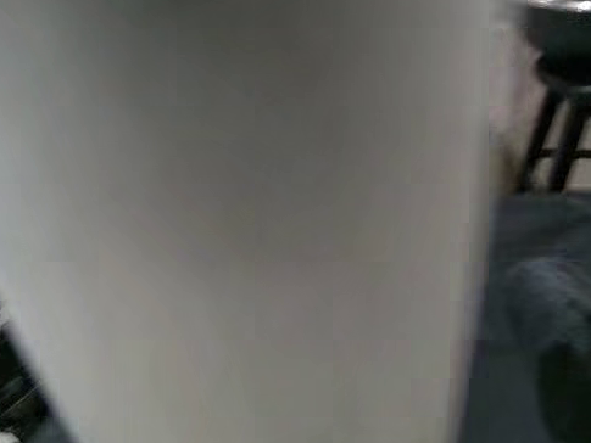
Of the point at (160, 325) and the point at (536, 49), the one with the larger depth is the point at (536, 49).
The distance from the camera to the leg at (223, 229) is 4.1 centimeters.
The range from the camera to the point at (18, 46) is 3.6 centimeters.
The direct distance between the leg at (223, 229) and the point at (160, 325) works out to 1.1 centimeters.
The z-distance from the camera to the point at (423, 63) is 4.1 centimeters.
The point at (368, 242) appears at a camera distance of 4.4 centimeters.
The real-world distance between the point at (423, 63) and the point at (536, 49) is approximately 93.7 centimeters.
